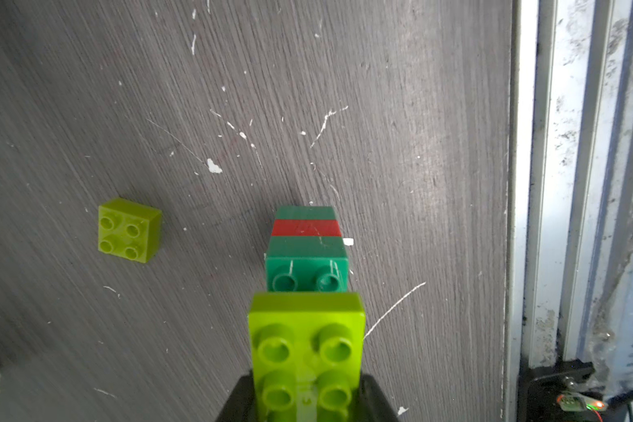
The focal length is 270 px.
Q: Applying a synthetic depth-of-field filter focused right near the lens, which would lose less detail, the lime brick seen at (306, 327) or the green block seen at (128, 228)?
A: The lime brick
Q: Using a depth slice that isolates whichever of the lime brick seen at (306, 327) and the green block seen at (128, 228) is nearer, would the slice contain the green block seen at (128, 228)?
A: No
Q: Shove the lime brick seen at (306, 327) away from the green block seen at (128, 228): does it go right or left in this picture?
A: Right
Q: Which vertical edge of the picture, right or left, is nearest to the green block seen at (128, 228)?
A: Left
